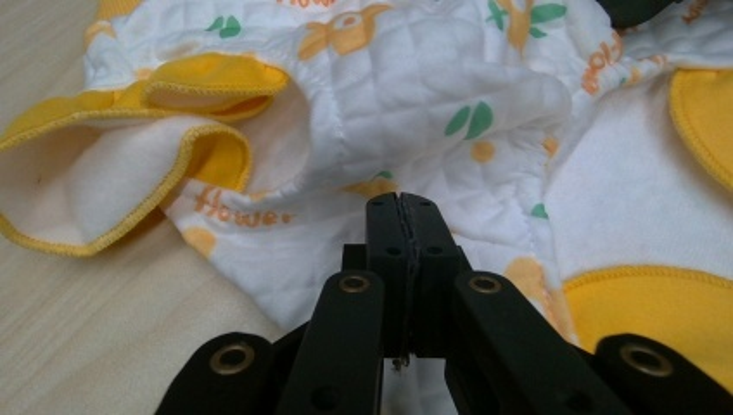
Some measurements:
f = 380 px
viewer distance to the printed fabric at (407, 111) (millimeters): 103
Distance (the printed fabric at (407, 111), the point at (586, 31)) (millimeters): 74
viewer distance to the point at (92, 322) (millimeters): 110
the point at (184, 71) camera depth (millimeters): 100
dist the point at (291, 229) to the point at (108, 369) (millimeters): 66
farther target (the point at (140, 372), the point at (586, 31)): point at (586, 31)
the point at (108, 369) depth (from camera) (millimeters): 105
